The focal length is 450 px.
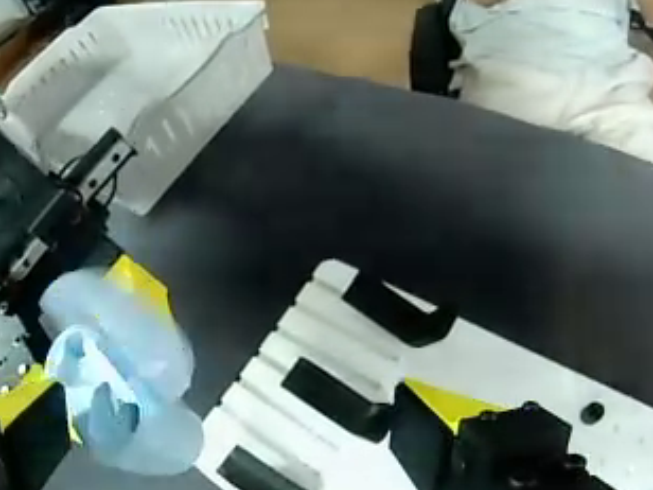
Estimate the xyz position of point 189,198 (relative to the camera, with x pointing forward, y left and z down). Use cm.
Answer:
(37.8, 11.9, -4.1)

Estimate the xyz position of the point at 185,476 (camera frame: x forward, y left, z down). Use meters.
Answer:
(0.245, 0.082, 0.147)

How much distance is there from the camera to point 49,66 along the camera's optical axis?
50.0 cm

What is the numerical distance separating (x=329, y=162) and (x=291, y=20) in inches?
72.80

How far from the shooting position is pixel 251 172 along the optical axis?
1.237 ft

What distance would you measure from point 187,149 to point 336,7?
182.5 centimetres

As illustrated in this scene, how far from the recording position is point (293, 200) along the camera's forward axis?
0.349m

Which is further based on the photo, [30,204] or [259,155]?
[259,155]

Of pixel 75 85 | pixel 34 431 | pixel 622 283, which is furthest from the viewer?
pixel 75 85

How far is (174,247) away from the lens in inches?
13.81

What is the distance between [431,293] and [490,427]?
20.5 centimetres

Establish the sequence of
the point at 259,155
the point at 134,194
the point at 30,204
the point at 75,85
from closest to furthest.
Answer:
1. the point at 30,204
2. the point at 134,194
3. the point at 259,155
4. the point at 75,85

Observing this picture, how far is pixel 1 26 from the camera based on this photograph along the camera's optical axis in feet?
8.346

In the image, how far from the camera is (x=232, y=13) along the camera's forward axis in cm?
41.9

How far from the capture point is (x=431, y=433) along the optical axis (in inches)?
3.51

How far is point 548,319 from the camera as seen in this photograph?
0.829 ft

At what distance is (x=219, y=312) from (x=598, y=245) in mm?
271

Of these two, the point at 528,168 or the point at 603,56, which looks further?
the point at 603,56

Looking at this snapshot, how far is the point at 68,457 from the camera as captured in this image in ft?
0.867

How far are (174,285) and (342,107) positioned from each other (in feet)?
0.706

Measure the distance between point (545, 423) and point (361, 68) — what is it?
167.5 centimetres

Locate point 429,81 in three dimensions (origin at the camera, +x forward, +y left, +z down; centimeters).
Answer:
(67.4, -17.1, -25.6)
